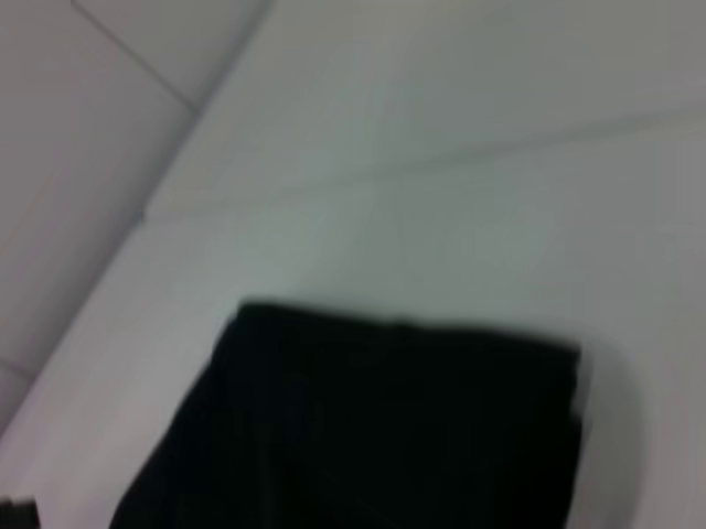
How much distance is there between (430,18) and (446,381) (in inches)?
14.70

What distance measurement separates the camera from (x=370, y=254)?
0.44 metres

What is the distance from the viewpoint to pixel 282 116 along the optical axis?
67.1cm

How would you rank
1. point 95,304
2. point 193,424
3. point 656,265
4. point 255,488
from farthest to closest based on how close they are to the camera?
point 95,304 > point 193,424 > point 255,488 > point 656,265

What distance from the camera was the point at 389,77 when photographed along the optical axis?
22.31 inches

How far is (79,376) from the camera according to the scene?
0.64m

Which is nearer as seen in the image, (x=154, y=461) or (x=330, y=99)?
(x=154, y=461)

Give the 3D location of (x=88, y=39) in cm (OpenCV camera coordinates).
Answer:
(-31.8, -26.7, 79.3)

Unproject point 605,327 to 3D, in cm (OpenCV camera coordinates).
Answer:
(10.7, 2.7, 29.4)

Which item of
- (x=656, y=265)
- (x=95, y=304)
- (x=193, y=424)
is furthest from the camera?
(x=95, y=304)

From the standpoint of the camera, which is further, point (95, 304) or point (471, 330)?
point (95, 304)

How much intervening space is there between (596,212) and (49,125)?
65.5 cm

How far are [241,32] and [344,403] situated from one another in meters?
0.71

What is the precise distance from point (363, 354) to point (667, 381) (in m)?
0.16

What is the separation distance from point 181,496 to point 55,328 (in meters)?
0.45

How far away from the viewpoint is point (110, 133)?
2.684 ft

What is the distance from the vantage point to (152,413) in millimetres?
509

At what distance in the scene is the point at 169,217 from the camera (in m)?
0.72

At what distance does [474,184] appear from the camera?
0.41m

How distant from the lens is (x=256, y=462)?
1.250 feet

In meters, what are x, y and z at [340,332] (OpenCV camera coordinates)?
(-0.011, 0.039, 0.397)

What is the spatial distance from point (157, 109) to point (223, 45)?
0.14 metres

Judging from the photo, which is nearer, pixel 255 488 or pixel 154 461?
pixel 255 488
